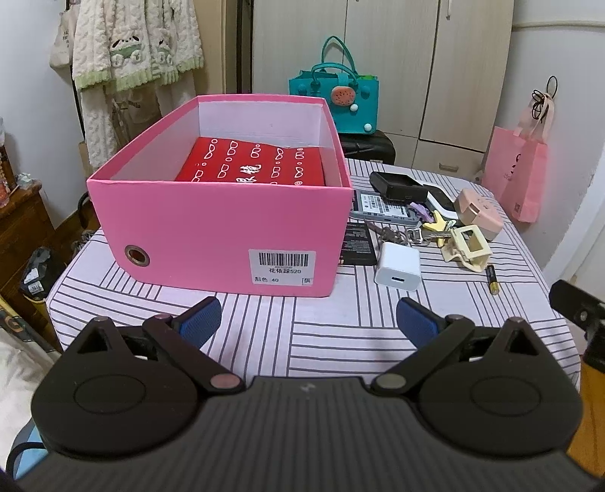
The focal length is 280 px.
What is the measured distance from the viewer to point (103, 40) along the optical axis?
56.0 cm

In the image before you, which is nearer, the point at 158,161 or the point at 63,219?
the point at 158,161

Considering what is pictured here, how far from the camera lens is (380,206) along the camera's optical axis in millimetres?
368

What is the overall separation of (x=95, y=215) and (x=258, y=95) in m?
1.492

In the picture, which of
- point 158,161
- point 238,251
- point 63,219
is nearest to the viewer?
point 238,251

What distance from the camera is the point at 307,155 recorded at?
1.359 feet

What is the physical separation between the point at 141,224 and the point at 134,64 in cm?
89.4

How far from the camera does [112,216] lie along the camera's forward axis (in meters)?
0.200

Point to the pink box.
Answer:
(212,231)

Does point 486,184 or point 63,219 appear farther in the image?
point 63,219

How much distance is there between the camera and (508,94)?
85.9 cm

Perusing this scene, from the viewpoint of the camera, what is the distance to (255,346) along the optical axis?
21.3 centimetres

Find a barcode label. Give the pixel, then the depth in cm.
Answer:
(282, 267), 22.5 cm

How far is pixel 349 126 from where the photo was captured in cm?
92.9

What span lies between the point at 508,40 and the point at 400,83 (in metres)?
0.560

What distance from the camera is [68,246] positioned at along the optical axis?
1096 mm

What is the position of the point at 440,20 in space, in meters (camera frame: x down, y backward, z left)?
(-0.817, -0.759, -0.518)

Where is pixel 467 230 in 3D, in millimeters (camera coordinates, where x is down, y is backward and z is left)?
(-5, -303, -197)

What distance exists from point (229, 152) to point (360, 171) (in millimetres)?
214
